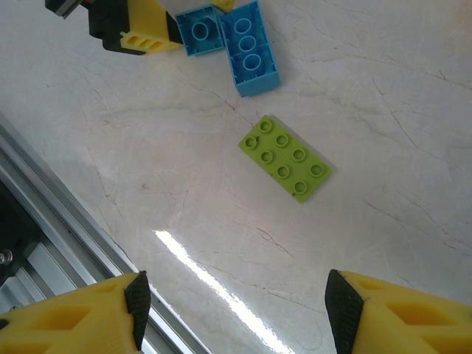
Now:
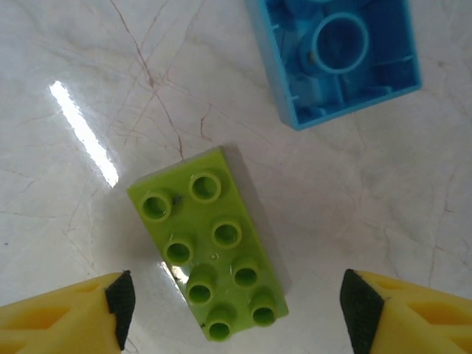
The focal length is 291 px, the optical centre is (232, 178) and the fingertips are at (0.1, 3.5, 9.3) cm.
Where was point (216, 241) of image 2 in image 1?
[278, 144]
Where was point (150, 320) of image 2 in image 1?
[272, 214]
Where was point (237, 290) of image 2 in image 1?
[299, 164]
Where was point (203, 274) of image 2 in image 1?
[280, 161]
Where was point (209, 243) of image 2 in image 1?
[276, 147]
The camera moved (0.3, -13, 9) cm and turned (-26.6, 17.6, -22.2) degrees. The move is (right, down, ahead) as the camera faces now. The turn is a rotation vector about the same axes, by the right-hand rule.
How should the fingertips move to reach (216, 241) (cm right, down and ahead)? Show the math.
Match in image 1: (278, 144)
Lens distortion: small
With the camera's turn undone = (278, 144) rotated by (26.6, -17.6, 22.2) degrees = (229, -3)
Shift in y = -3 − 241 = -244 px
Pixels from centre = -3 − 178 = -181 px
Depth = (focal length × move down − pixels from centre × move ahead) ÷ shift = (291 × (-13) − (-181) × 9) ÷ (-244) = (-3783 − (-1629)) ÷ (-244) = -2154 ÷ (-244) = 8.8 cm
Right of the camera = (x − centre x) × depth ÷ focal length = (216 − 232) × 8.8 ÷ 291 = -0.5 cm
Down from the camera = (y − centre y) × depth ÷ focal length = (241 − 178) × 8.8 ÷ 291 = 1.9 cm
Offset = (right, down, depth) − fingertips = (-0.5, 1.9, 8.8) − (0.1, 3.5, 9.3) = (-0.6, -1.6, -0.5) cm
Between the fingers? maybe
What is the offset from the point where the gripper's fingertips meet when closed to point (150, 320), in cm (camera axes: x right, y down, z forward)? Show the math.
Match in image 1: (272, 214)
Lens distortion: small
With the camera's turn undone = (272, 214) rotated by (26.6, -17.6, 22.2) degrees = (192, 72)
Shift in y = 72 − 320 = -248 px
Pixels from centre = 72 − 178 = -106 px
Depth = (focal length × move down − pixels from centre × move ahead) ÷ shift = (291 × (-13) − (-106) × 9) ÷ (-248) = (-3783 − (-954)) ÷ (-248) = -2829 ÷ (-248) = 11.4 cm
Right of the camera = (x − centre x) × depth ÷ focal length = (150 − 232) × 11.4 ÷ 291 = -3.2 cm
Down from the camera = (y − centre y) × depth ÷ focal length = (320 − 178) × 11.4 ÷ 291 = 5.6 cm
Offset = (right, down, depth) − fingertips = (-3.2, 5.6, 11.4) − (0.1, 3.5, 9.3) = (-3.3, 2.1, 2.1) cm
Between the fingers? no
